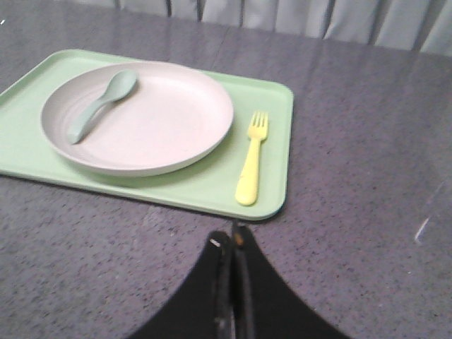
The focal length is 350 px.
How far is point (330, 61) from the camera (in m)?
0.621
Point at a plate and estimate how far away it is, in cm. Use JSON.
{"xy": [176, 116], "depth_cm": 45.8}
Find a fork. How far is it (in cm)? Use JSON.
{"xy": [258, 130], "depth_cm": 44.3}
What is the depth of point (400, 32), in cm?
65.6
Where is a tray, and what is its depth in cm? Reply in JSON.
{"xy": [203, 186], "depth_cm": 36.8}
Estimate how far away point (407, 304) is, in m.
0.288
